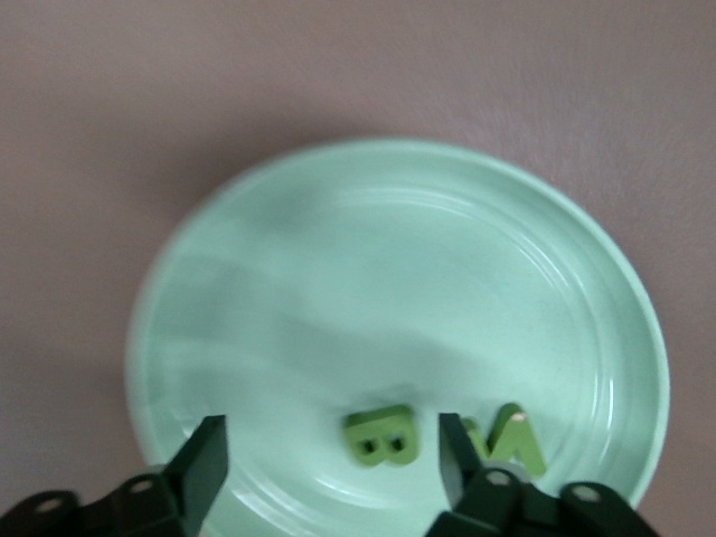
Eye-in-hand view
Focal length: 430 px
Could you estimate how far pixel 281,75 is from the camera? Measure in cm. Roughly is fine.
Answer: Approximately 16 cm.
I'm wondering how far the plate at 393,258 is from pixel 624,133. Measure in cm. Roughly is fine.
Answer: Approximately 9 cm.
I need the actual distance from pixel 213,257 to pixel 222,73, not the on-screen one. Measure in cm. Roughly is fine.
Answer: Approximately 7 cm.
